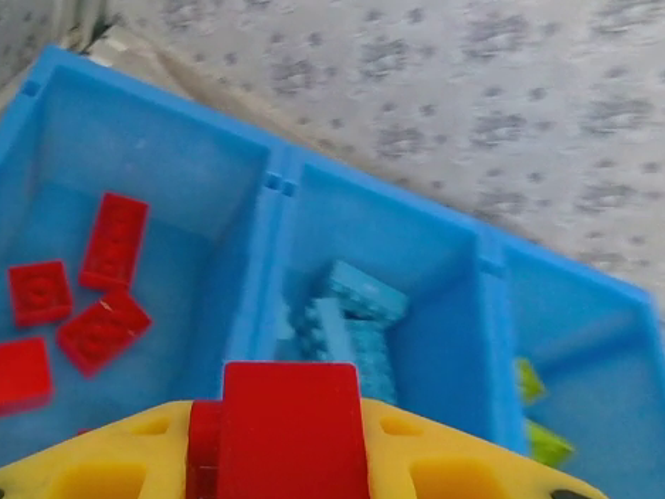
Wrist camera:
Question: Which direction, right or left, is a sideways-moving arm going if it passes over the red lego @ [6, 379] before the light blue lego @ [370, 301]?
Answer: right

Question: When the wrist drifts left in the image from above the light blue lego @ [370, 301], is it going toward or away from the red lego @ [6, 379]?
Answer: toward

